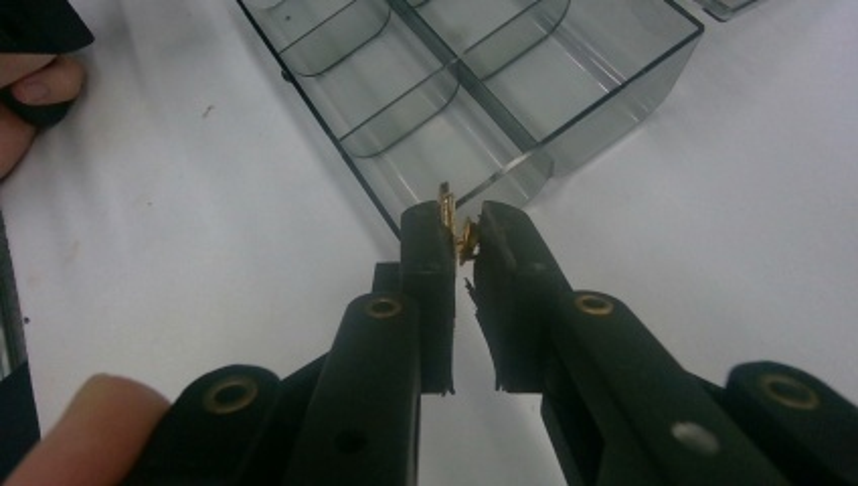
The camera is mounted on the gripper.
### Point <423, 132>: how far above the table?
Its height is 0 mm.

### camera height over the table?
It's 176 mm up.

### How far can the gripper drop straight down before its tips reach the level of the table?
I'd estimate 67 mm.

